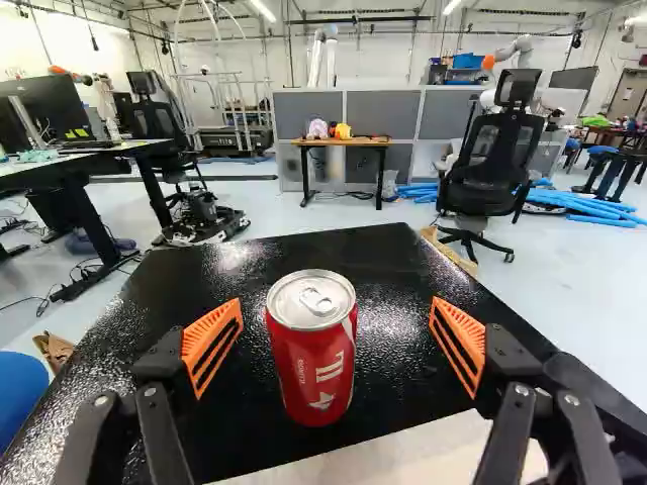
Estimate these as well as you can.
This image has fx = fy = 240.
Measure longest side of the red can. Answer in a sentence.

Measured end to end, the red can is approximately 0.11 m.

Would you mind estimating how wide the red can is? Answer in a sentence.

From the image, the width of the red can is estimated at 0.05 m.

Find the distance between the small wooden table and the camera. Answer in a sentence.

The small wooden table is at a depth of 2.36 m.

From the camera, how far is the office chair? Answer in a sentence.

The camera sees the office chair at a depth of 1.53 m.

